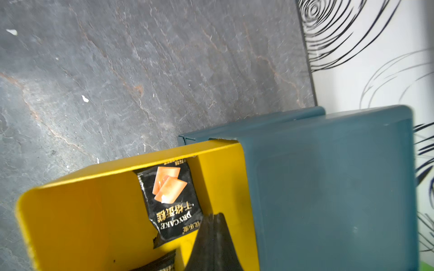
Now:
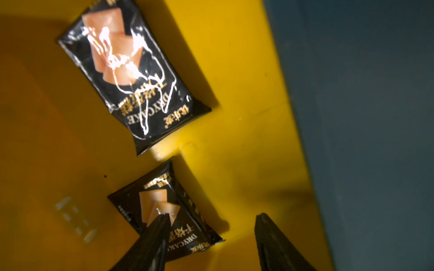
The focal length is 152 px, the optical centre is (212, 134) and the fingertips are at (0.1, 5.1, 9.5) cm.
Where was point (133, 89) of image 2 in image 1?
[170, 206]
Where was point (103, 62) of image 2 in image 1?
[159, 190]
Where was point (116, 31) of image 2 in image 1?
[173, 176]
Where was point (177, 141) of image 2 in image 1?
[181, 239]
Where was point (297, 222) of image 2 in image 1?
out of view
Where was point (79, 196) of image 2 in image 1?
out of view
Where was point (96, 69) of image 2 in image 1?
[152, 192]
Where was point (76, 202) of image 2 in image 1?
out of view
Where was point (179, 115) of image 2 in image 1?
[193, 226]
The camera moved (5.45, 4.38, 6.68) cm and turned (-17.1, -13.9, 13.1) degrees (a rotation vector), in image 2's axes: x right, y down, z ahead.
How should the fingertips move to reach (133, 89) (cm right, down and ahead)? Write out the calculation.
In image 1: (170, 206)
Lens distortion: small
Corrected for the turn = (170, 206) rotated by (17.1, 13.9, -13.1) degrees = (220, 158)
Disparity in x = 220 - 133 = 87 px
Pixels from centre = 220 - 212 = 8 px
Depth = (focal length * move right - pixels from centre * move ahead) / disparity = (152 * 5.45 - 8 * 6.68) / 87 = (828.4 - 53.44) / 87 = 774.96 / 87 = 8.9 cm
Right of the camera = (x - centre x) * depth / focal length = (133 - 212) * 8.9 / 152 = -4.6 cm
Down from the camera = (y - centre y) * depth / focal length = (89 - 134) * 8.9 / 152 = -2.6 cm
From the fingertips = (right, down, depth) - fingertips = (-4.6, -2.6, 8.9) - (0.1, 5.1, 9.5) = (-4.7, -7.7, -0.6) cm
If I closed now, would that point be between the fingertips? no
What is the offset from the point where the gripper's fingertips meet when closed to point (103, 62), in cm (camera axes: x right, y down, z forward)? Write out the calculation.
In image 1: (159, 190)
Lens distortion: small
Corrected for the turn = (159, 190) rotated by (17.1, 13.9, -13.1) degrees = (207, 146)
Disparity in x = 207 - 103 = 104 px
Pixels from centre = 207 - 212 = -5 px
Depth = (focal length * move right - pixels from centre * move ahead) / disparity = (152 * 5.45 - (-5) * 6.68) / 104 = (828.4 - (-33.4)) / 104 = 861.8 / 104 = 8.3 cm
Right of the camera ~ -6.0 cm
Down from the camera ~ -3.7 cm
From the fingertips = (right, down, depth) - fingertips = (-6.0, -3.7, 8.3) - (0.1, 5.1, 9.5) = (-6.1, -8.8, -1.2) cm
If I closed now, would that point be between the fingertips? no
